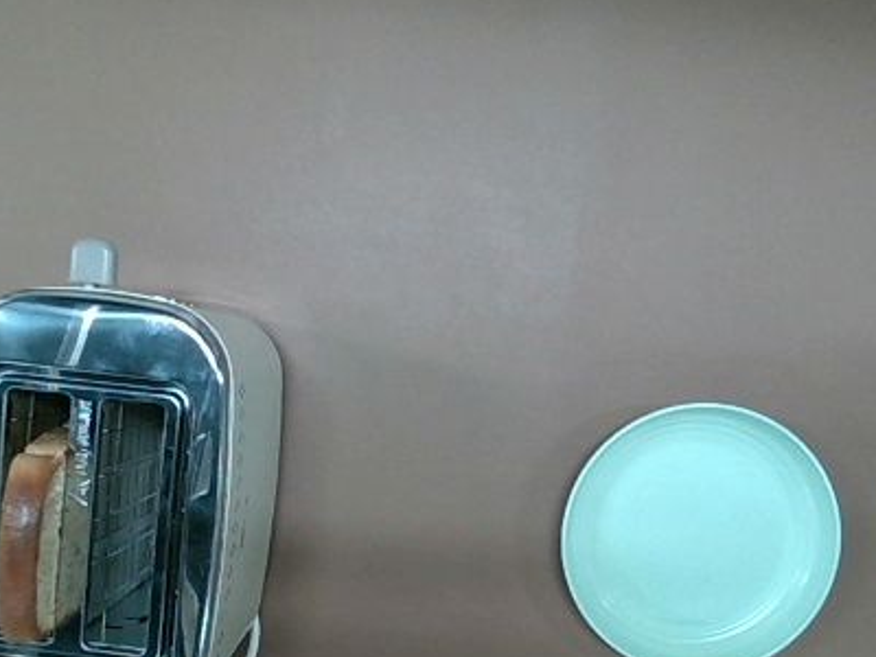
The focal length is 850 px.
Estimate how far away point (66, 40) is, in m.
0.62
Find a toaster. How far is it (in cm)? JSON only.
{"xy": [163, 386], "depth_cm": 45.1}
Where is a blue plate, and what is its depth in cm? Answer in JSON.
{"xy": [699, 528], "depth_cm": 62.1}
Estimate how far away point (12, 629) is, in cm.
42.6
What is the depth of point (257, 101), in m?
0.62
